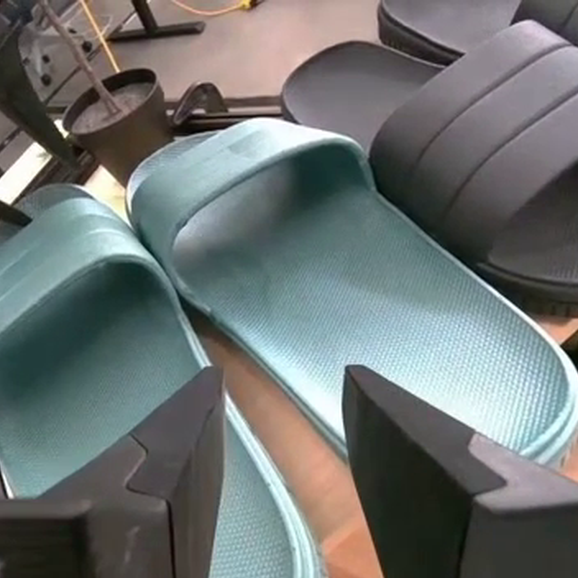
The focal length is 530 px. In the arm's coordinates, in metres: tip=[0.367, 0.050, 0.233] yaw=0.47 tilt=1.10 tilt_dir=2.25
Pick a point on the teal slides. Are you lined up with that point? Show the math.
Teal slides: at (362, 312)
Spot straight below the gripper: (366, 501)
Offset right in the image ≈ 0.009 m
Offset up in the image ≈ 0.074 m
Image right, in the arm's axes = (cos(yaw), sin(yaw)) = (cos(0.47), sin(0.47)) = (0.892, 0.453)
Image up, in the arm's axes = (-sin(yaw), cos(yaw)) = (-0.453, 0.892)
Move = offset right × image right + offset up × image up = 0.009 × (0.892, 0.453) + 0.074 × (-0.453, 0.892) = (-0.025, 0.070) m
Goal = tip + move = (0.367, 0.050) + (-0.025, 0.070) = (0.342, 0.120) m
Distance to move = √((-0.025)² + 0.070²) = 0.074 m
Lined up (within 0.02 m)? 0.074 ≥ 0.02, so no
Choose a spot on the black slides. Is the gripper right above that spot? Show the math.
Black slides: at (559, 150)
Spot straight below the gripper: (366, 501)
Offset right in the image ≈ 0.091 m
Offset up in the image ≈ 0.109 m
Image right, in the arm's axes = (cos(yaw), sin(yaw)) = (cos(0.47), sin(0.47)) = (0.892, 0.453)
Image up, in the arm's axes = (-sin(yaw), cos(yaw)) = (-0.453, 0.892)
Move = offset right × image right + offset up × image up = 0.091 × (0.892, 0.453) + 0.109 × (-0.453, 0.892) = (0.032, 0.138) m
Goal = tip + move = (0.367, 0.050) + (0.032, 0.138) = (0.399, 0.188) m
Distance to move = √(0.032² + 0.138²) = 0.142 m
Lined up (within 0.02 m)? 0.142 ≥ 0.02, so no
